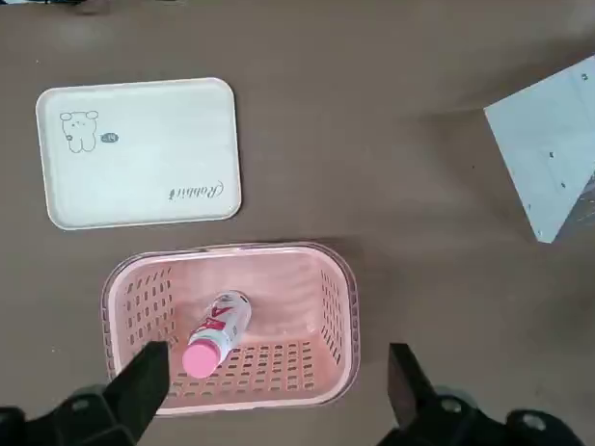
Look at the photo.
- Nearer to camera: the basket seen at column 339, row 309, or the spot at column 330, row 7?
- The basket seen at column 339, row 309.
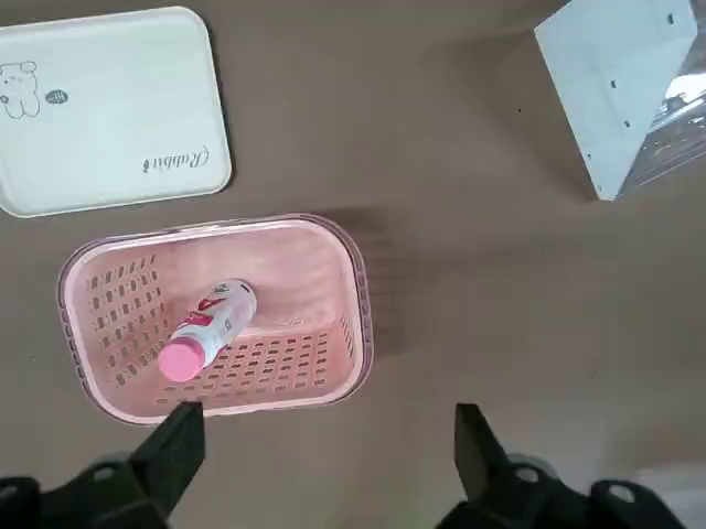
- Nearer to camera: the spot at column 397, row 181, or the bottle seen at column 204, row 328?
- The bottle seen at column 204, row 328.
